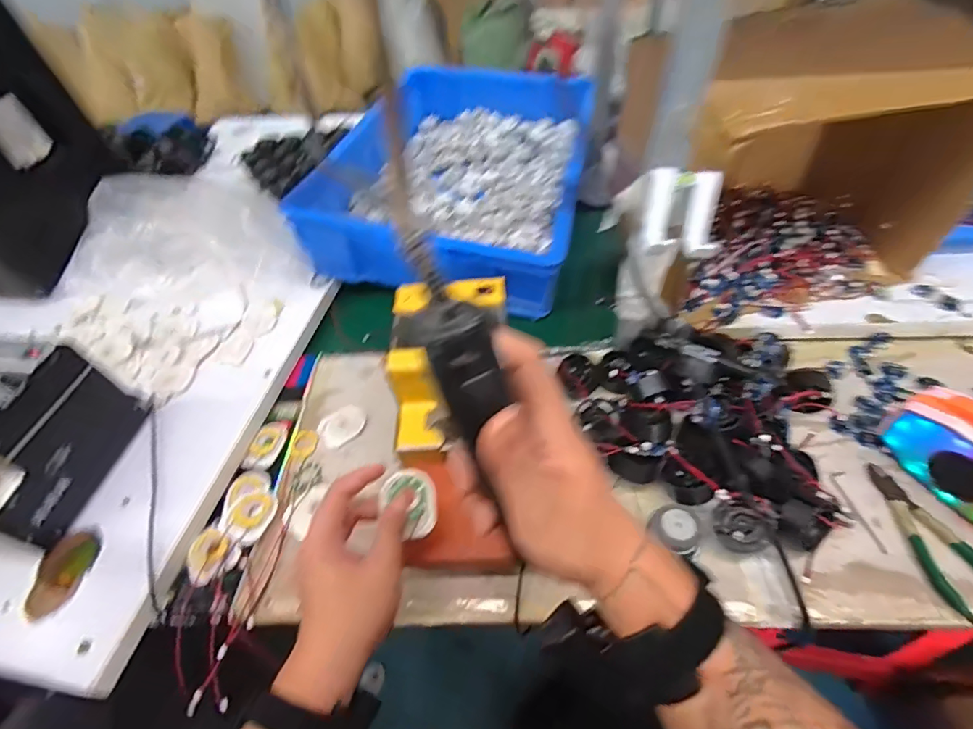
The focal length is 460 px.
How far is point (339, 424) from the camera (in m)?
0.591
